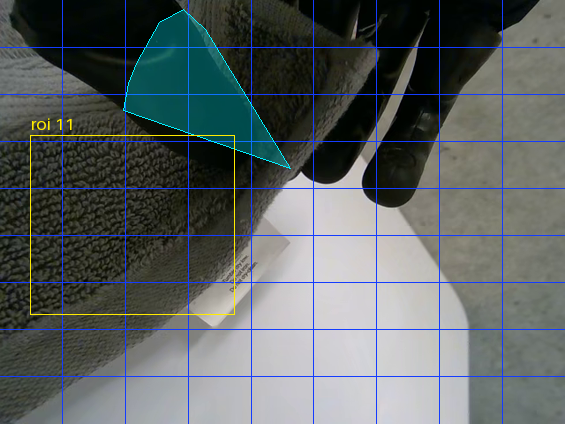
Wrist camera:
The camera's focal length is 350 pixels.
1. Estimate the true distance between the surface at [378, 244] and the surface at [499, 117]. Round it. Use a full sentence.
The direct distance between the surface at [378, 244] and the surface at [499, 117] works out to 25 cm.
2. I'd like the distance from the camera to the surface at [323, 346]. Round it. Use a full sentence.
The distance between the lens and the surface at [323, 346] is 25 cm.
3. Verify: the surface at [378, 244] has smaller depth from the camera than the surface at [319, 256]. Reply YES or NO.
NO.
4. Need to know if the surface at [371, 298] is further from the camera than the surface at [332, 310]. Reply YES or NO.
YES.
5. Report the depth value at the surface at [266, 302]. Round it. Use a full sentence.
Seen from the camera, the surface at [266, 302] lies at a depth of 23 cm.
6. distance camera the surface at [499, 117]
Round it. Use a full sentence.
The z-distance from the camera to the surface at [499, 117] is 47 cm.
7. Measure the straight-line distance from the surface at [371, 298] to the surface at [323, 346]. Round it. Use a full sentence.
distance from the surface at [371, 298] to the surface at [323, 346] is roughly 11 cm
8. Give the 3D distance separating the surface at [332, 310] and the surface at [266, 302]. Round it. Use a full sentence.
Measured in 3D, the distance from the surface at [332, 310] to the surface at [266, 302] is 8 cm.
